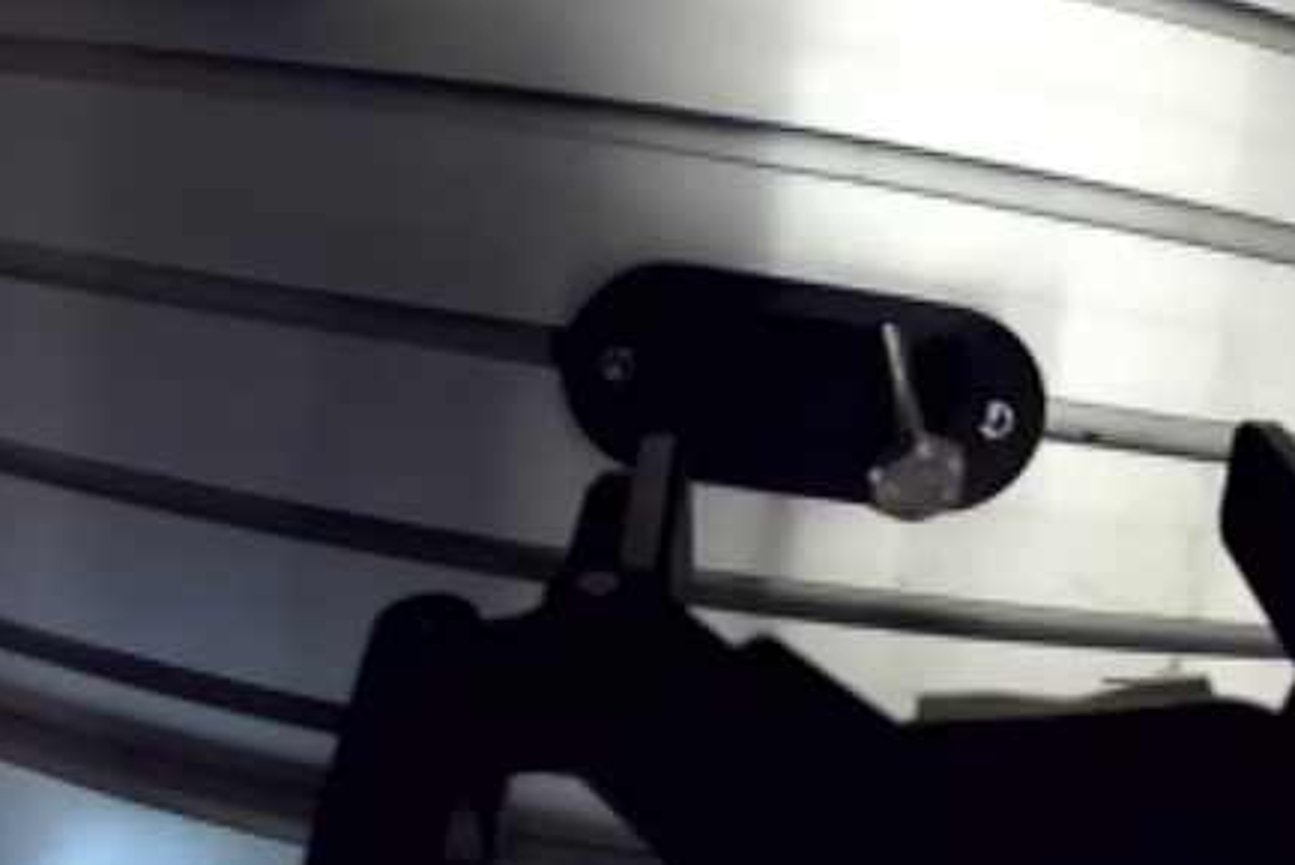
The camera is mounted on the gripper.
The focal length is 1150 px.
> open gripper how much for the black oval holder at <701, 372>? (Unit: inches) Use a full sentence.
In reality, the black oval holder at <701, 372> is 1.7 inches wide.
> How long is the black oval holder at <701, 372> please? (Unit: inches) Use a full sentence.
From one end to the other, the black oval holder at <701, 372> is roughly 4.3 inches.
> How far is the slotted table at <336, 148> away from the black oval holder at <701, 372>? (Unit: inches) Use a full sentence.
Taking depth into account, the slotted table at <336, 148> and the black oval holder at <701, 372> are 3.7 inches apart.
> From the camera, how far is the slotted table at <336, 148>? (Unit: inches) Use a full sentence.
From the viewpoint of this photo, the slotted table at <336, 148> is 9.4 inches away.
